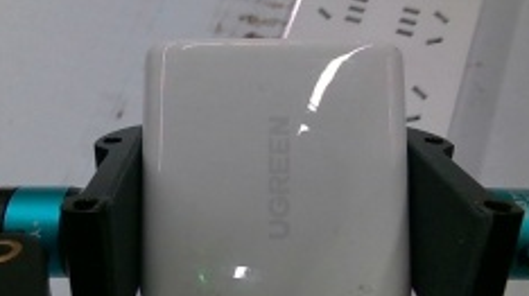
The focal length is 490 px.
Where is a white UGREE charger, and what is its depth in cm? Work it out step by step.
Location: (274, 129)
Edge pixels: (145, 184), (405, 184)
Span in the image = 405 − 145 = 260 px
True span ≈ 4.7 cm
Depth = focal length × true span ÷ span in the image = 490 × 4.7 ÷ 260 = 8.9 cm
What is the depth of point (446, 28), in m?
0.23
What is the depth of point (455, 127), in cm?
24.7
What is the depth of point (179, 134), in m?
0.09
